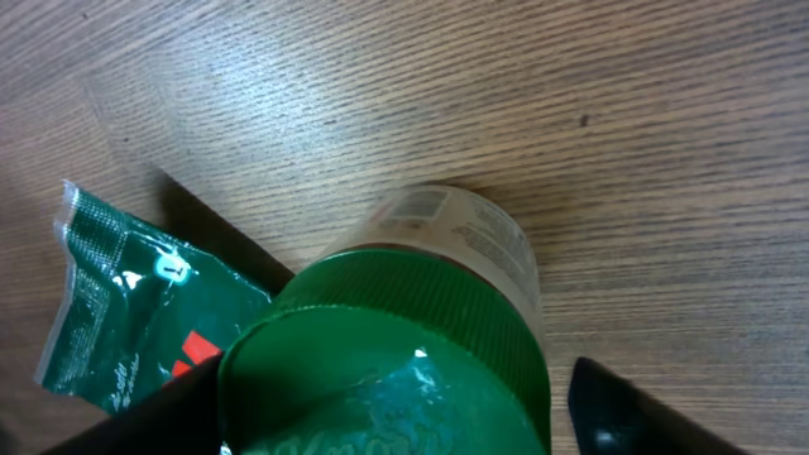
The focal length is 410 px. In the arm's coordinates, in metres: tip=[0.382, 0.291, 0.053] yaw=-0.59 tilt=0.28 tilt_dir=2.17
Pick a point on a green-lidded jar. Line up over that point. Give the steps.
Green-lidded jar: pixel (386, 364)
Where the gripper would land: (444, 266)
Error right in the image ≈ 0.003 m
Error up in the image ≈ 0.020 m (as if seen from straight overhead; perspective puts the point's pixel below the landing spot)
Image right, in the arm's axes = (cos(yaw), sin(yaw)) = (cos(-0.59), sin(-0.59)) = (0.831, -0.556)
Image up, in the arm's axes = (-sin(yaw), cos(yaw)) = (0.556, 0.831)
Move = error right * image right + error up * image up = 0.003 * (0.831, -0.556) + 0.020 * (0.556, 0.831) = (0.014, 0.015) m
New position = tip + move = (0.382, 0.291) + (0.014, 0.015) = (0.396, 0.306) m
Distance to move = sqrt(0.014^2 + 0.015^2) = 0.021 m
Lined up to begin with (within 0.02 m)? 0.021 >= 0.02, so no
